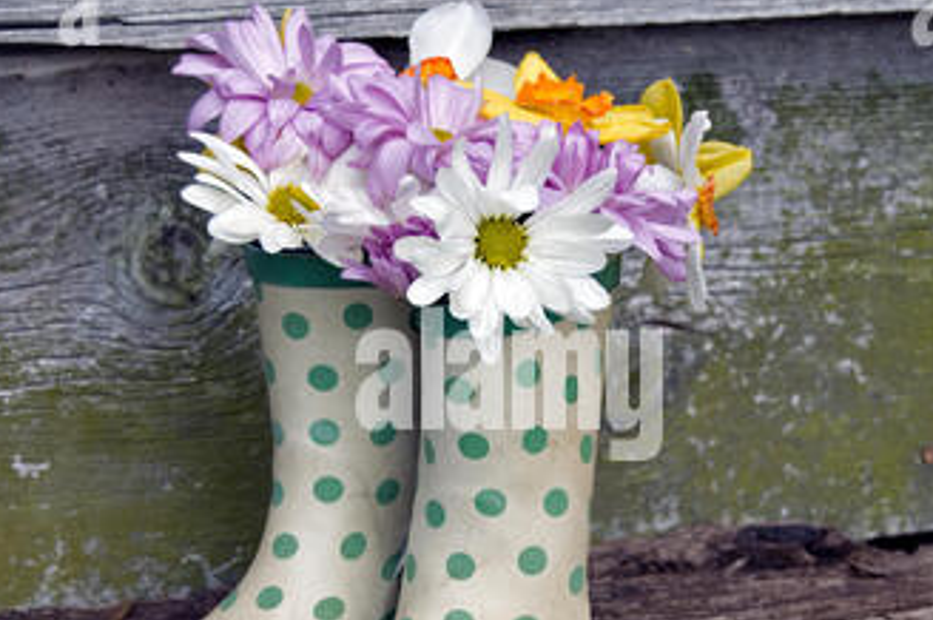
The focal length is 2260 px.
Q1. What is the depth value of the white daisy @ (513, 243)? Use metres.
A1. By my estimate, the white daisy @ (513, 243) is 0.808 m from the camera.

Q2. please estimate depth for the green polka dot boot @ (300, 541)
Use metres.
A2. In this image, the depth of the green polka dot boot @ (300, 541) is roughly 0.888 m.

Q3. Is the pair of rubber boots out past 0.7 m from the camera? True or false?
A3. true

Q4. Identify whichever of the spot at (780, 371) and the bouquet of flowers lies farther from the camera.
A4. Measured from the camera, the farther of the spot at (780, 371) and the bouquet of flowers is the spot at (780, 371).

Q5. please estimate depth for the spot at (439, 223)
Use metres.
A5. Looking through the camera, the spot at (439, 223) is about 0.794 m away.

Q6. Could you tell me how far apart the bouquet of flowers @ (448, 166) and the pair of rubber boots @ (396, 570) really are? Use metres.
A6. Measured point to point, the bouquet of flowers @ (448, 166) and the pair of rubber boots @ (396, 570) are 0.180 m apart.

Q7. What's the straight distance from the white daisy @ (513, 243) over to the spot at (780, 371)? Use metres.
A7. In the real scene, the white daisy @ (513, 243) and the spot at (780, 371) are separated by 0.299 m, point to point.

